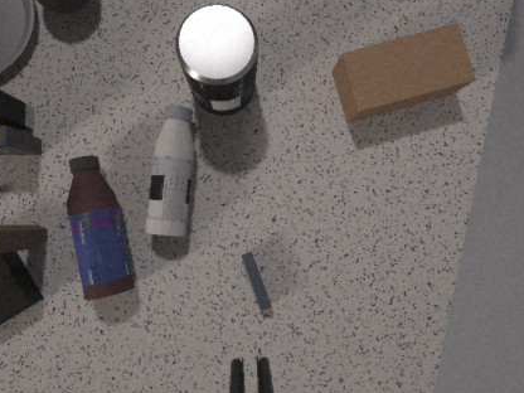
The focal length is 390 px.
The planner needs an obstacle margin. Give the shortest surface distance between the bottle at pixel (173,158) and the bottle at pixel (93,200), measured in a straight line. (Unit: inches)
0.9
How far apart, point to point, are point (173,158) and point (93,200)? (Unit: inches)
3.6
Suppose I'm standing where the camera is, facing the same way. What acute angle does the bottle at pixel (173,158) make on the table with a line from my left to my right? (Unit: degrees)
84
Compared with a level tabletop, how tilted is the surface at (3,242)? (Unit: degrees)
90
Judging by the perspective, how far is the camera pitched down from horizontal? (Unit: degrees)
86
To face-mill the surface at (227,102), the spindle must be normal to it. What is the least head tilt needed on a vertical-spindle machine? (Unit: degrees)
90
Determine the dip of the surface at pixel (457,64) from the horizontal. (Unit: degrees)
0
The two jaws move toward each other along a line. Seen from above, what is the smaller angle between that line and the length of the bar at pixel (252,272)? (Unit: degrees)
72
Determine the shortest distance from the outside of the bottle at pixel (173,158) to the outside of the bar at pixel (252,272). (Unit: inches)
2.6
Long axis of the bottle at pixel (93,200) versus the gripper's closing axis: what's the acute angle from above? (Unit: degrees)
80
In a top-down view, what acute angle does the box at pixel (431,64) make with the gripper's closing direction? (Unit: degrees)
13
